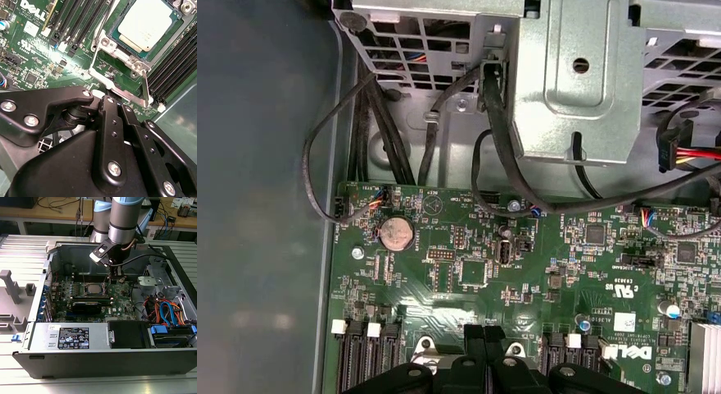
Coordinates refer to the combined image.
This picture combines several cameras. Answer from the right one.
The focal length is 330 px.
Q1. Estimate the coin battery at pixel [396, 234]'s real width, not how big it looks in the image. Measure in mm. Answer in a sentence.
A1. The physical width of the coin battery at pixel [396, 234] comes out to 21 mm.

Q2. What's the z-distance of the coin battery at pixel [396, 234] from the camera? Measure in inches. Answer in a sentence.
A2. The depth of the coin battery at pixel [396, 234] is 7.7 in.

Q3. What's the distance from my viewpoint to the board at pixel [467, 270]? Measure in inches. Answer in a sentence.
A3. The depth of the board at pixel [467, 270] is 7.9 in.

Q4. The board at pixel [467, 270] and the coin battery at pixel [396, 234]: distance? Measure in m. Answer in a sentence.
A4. The board at pixel [467, 270] and the coin battery at pixel [396, 234] sit about 0.049 m from each other.

